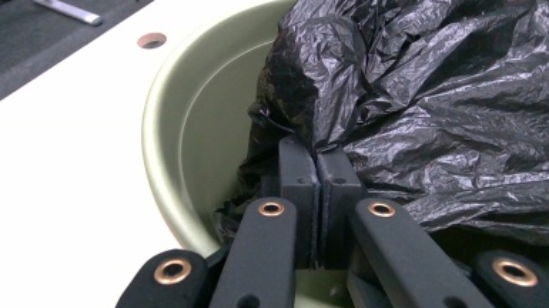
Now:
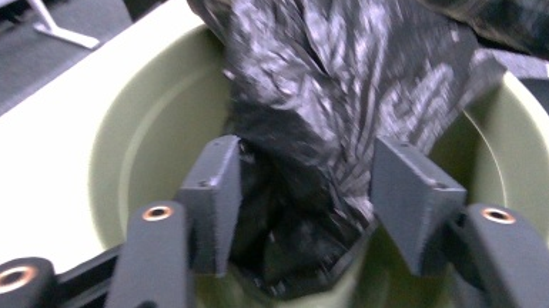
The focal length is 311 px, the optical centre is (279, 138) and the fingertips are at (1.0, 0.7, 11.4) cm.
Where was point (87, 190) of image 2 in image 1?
[159, 154]
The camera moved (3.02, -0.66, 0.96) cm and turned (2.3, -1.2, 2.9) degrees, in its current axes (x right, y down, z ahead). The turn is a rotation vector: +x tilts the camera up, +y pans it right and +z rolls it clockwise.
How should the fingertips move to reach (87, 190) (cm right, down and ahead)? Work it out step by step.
In image 1: (159, 154)
Lens distortion: small
With the camera's turn undone = (159, 154) rotated by (-2.3, 1.2, -2.9) degrees = (167, 172)
Parallax in x = 167 - 87 = 80 px
Pixels from centre = 167 - 279 = -112 px
Depth = (focal length * move right - pixels from centre * move ahead) / parallax = (311 * 3.02 - (-112) * 0.96) / 80 = (939.22 - (-107.52)) / 80 = 1046.74 / 80 = 13.1 cm
Right of the camera = (x - centre x) * depth / focal length = (87 - 279) * 13.1 / 311 = -8.1 cm
Down from the camera = (y - centre y) * depth / focal length = (190 - 138) * 13.1 / 311 = 2.2 cm
From the fingertips = (right, down, depth) - fingertips = (-8.1, 2.2, 13.1) - (1.0, 0.7, 11.4) = (-9.1, 1.5, 1.7) cm
If I closed now, would that point be between the fingertips? no
